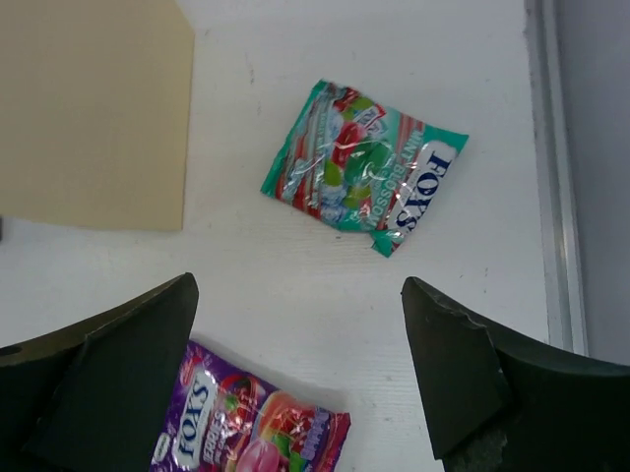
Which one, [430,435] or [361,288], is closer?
[430,435]

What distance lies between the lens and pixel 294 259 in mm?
371

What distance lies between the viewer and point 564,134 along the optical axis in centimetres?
37.5

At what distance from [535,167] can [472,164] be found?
0.194ft

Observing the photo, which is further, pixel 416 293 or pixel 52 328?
pixel 52 328

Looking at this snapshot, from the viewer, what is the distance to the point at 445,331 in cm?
10.3

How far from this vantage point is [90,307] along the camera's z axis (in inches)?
15.08

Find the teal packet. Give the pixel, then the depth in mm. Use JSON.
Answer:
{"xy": [364, 167], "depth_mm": 350}

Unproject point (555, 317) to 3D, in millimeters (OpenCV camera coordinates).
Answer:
(220, 69, 349)

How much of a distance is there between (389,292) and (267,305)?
116 millimetres

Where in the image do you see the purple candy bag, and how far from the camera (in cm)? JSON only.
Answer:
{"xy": [246, 428], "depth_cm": 32.3}

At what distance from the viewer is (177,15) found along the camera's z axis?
1.236 ft

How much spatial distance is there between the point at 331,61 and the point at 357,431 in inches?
14.15

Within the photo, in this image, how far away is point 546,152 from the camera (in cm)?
37.0

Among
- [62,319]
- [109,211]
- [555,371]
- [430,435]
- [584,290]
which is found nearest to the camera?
[555,371]

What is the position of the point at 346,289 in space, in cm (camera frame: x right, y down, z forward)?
(2.9, 4.5, 36.5)

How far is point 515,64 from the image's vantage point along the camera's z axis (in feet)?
1.225

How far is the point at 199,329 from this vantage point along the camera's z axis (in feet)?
1.222
